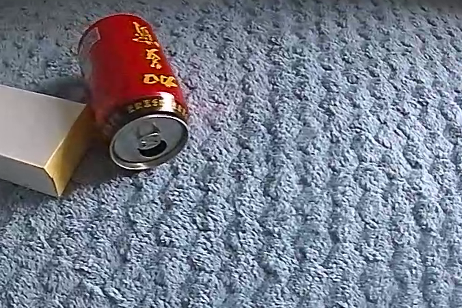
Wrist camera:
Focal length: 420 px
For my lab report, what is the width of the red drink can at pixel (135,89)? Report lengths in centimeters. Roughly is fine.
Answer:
Roughly 6 centimeters.
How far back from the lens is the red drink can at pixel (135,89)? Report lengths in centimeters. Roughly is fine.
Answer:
Roughly 24 centimeters.
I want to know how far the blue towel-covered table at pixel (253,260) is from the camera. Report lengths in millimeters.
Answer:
The camera is 235 millimeters from the blue towel-covered table at pixel (253,260).
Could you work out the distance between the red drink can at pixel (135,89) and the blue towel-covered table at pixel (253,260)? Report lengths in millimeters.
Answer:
Somewhere around 121 millimeters.
